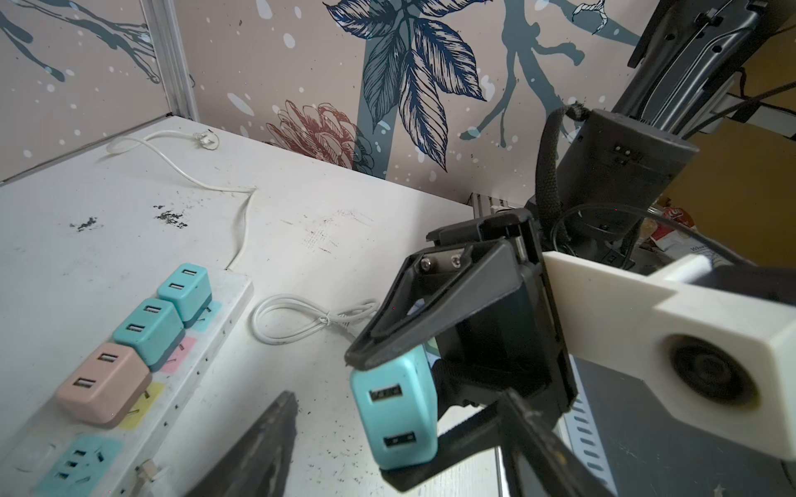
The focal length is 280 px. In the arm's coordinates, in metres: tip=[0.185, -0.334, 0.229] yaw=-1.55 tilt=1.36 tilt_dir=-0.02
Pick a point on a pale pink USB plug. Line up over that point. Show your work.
Pale pink USB plug: pixel (109, 382)
Spot straight below the gripper: (387, 418)
Offset right in the image ≈ -0.185 m
Offset up in the image ≈ 0.060 m
Image right, in the arm's axes = (cos(yaw), sin(yaw)) = (cos(-1.55), sin(-1.55)) = (0.021, -1.000)
Image up, in the arm's axes = (-sin(yaw), cos(yaw)) = (1.000, 0.021)
Move = offset right × image right + offset up × image up = -0.185 × (0.021, -1.000) + 0.060 × (1.000, 0.021) = (0.056, 0.186) m
Target = tip + move = (0.185, -0.334) + (0.056, 0.186) = (0.241, -0.148) m
Length of the move = √(0.056² + 0.186²) = 0.194 m
Lined up before the move (within 0.02 m)? 0.194 ≥ 0.02, so no
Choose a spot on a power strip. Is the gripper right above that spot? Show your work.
Power strip: pixel (137, 437)
Spot straight below the gripper: (387, 418)
Offset right in the image ≈ -0.170 m
Offset up in the image ≈ 0.042 m (measured in the arm's xy plane; from this camera angle, the point appears below the landing spot)
Image right, in the arm's axes = (cos(yaw), sin(yaw)) = (cos(-1.55), sin(-1.55)) = (0.021, -1.000)
Image up, in the arm's axes = (-sin(yaw), cos(yaw)) = (1.000, 0.021)
Move = offset right × image right + offset up × image up = -0.170 × (0.021, -1.000) + 0.042 × (1.000, 0.021) = (0.038, 0.171) m
Target = tip + move = (0.185, -0.334) + (0.038, 0.171) = (0.223, -0.163) m
Length of the move = √(0.038² + 0.171²) = 0.175 m
Lined up (within 0.02 m)? 0.175 ≥ 0.02, so no
